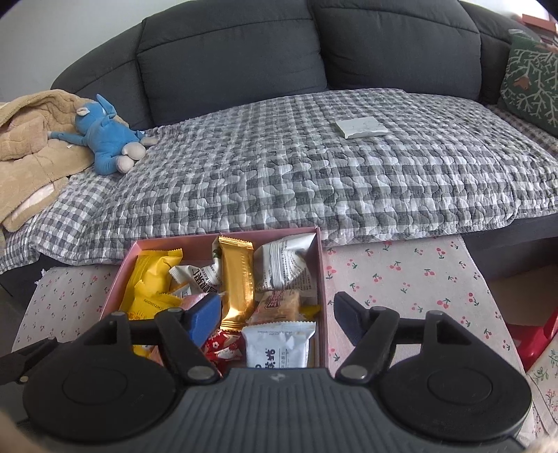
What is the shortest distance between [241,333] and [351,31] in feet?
2.60

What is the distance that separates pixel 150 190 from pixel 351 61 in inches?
25.06

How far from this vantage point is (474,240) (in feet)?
0.98

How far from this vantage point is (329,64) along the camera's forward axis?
0.64m

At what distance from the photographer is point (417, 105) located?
20.17 inches

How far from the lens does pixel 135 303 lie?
0.725ft

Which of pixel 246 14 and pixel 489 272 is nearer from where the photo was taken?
pixel 489 272

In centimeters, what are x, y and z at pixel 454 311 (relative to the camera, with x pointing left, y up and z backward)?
(-19.6, -8.2, -22.8)

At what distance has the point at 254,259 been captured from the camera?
279 millimetres

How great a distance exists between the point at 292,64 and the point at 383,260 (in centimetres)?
61.6

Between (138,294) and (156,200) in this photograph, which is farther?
(156,200)

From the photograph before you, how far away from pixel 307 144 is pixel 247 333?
0.30 m

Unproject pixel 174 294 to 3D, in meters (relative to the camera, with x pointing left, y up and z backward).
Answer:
(0.111, -0.062, -0.261)

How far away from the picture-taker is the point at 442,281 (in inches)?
10.19

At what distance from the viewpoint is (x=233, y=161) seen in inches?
15.84

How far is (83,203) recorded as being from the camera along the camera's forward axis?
46.5 centimetres

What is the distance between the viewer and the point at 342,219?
1.007 feet

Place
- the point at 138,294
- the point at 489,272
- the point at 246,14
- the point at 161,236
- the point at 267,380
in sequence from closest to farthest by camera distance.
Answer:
1. the point at 267,380
2. the point at 138,294
3. the point at 161,236
4. the point at 489,272
5. the point at 246,14

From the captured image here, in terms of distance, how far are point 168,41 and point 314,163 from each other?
0.69 meters

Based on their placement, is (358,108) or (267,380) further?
(358,108)

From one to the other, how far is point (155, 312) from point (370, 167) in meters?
0.31

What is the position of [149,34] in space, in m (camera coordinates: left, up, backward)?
(0.424, 0.677, -0.589)

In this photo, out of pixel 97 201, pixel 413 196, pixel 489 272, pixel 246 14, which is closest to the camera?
pixel 413 196
